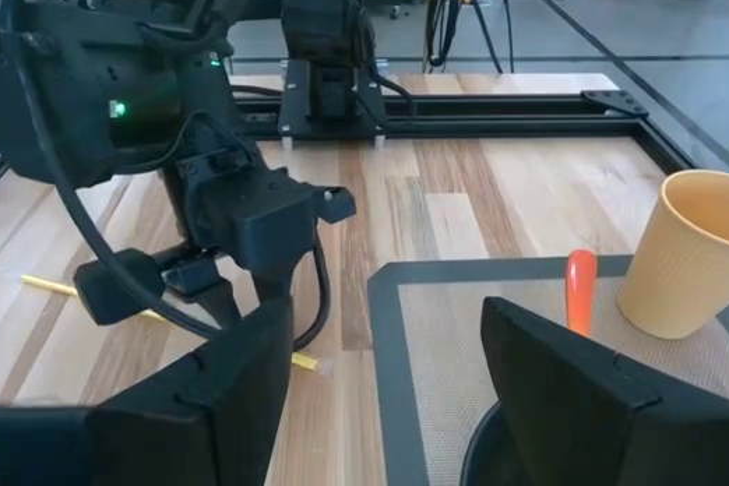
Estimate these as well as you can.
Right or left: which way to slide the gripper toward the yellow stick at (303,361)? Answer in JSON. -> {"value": "left"}
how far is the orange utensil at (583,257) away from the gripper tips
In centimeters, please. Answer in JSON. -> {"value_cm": 17.5}
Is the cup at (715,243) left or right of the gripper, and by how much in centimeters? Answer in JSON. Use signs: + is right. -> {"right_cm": 20.6}
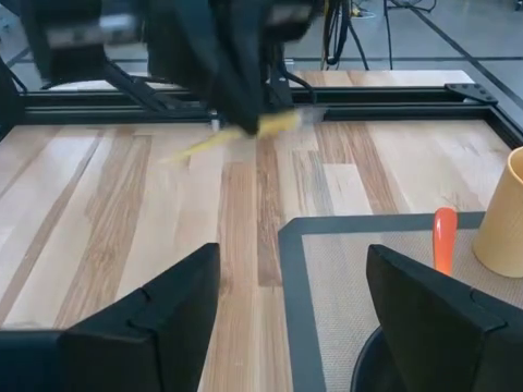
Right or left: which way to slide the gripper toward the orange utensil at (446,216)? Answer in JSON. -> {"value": "right"}
